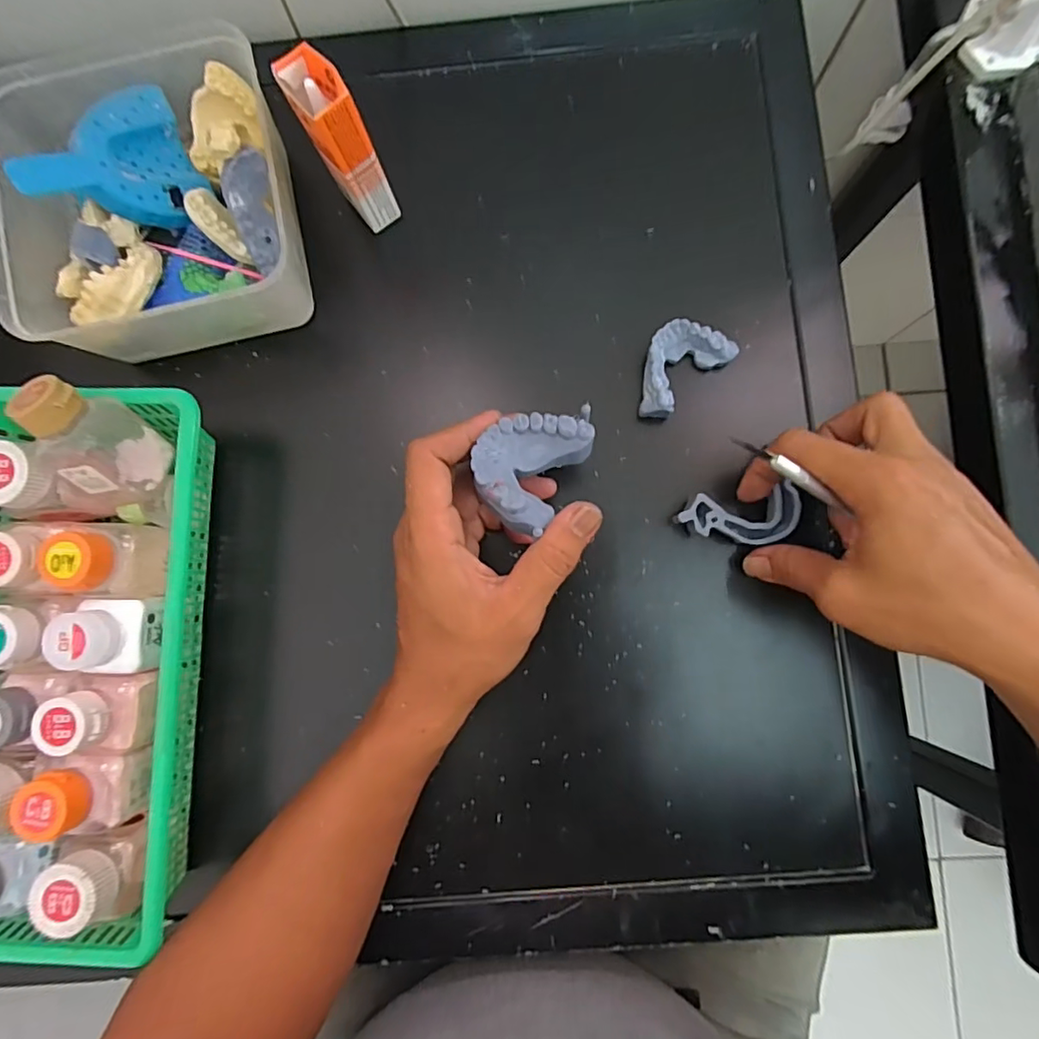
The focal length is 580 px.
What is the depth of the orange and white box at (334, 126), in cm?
33.5
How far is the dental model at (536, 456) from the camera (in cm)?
30.9
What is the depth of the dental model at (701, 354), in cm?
35.8
